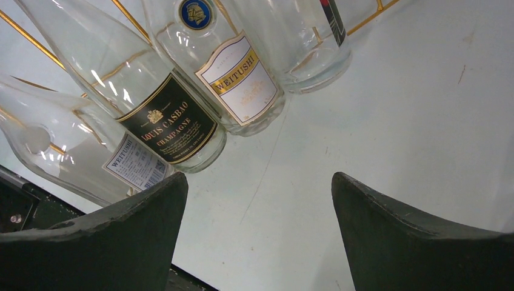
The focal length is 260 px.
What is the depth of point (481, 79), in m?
0.32
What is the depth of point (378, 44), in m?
0.35
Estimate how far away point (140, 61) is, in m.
0.25
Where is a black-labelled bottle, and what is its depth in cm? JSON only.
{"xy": [170, 121], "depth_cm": 27.0}
